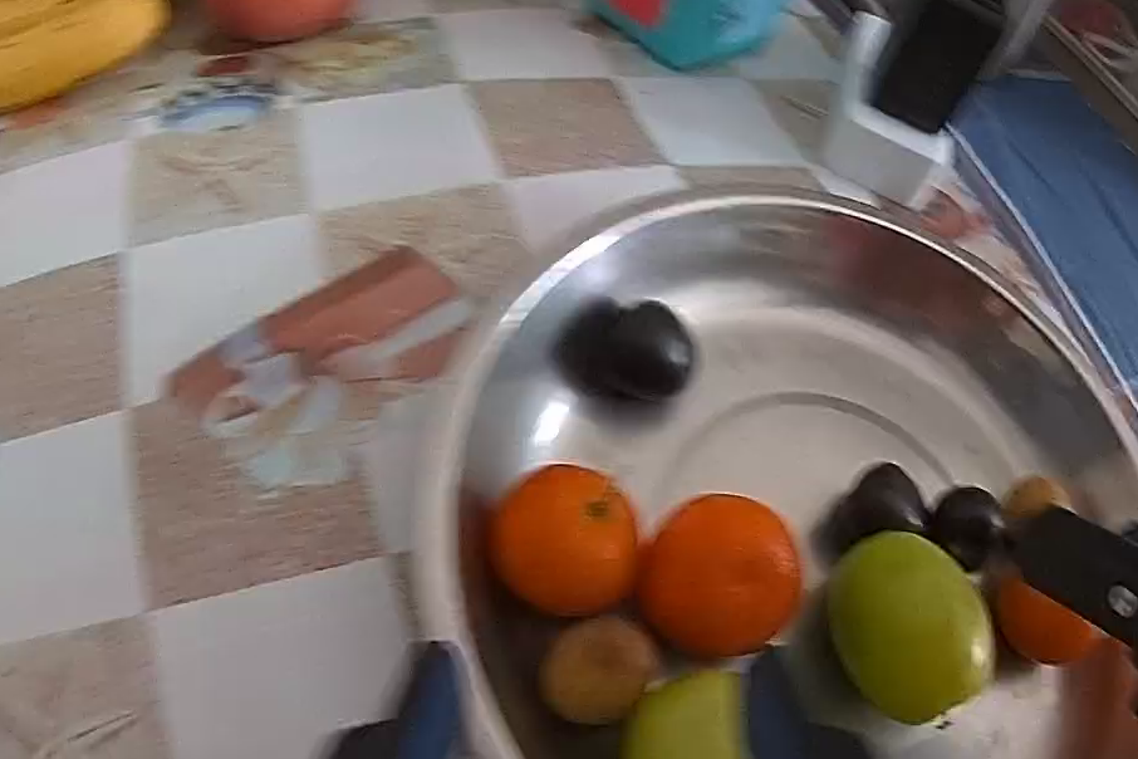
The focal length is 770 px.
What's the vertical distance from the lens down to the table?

18.8 cm

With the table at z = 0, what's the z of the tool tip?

5.8 cm

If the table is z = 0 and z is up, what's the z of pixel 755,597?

3.1 cm

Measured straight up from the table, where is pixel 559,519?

2.9 cm

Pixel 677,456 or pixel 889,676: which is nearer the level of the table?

Pixel 677,456

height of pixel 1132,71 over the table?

2.0 cm

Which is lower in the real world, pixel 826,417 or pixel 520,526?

Pixel 826,417

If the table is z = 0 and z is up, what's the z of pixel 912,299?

1.6 cm

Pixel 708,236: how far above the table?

2.3 cm

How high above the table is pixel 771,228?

2.5 cm

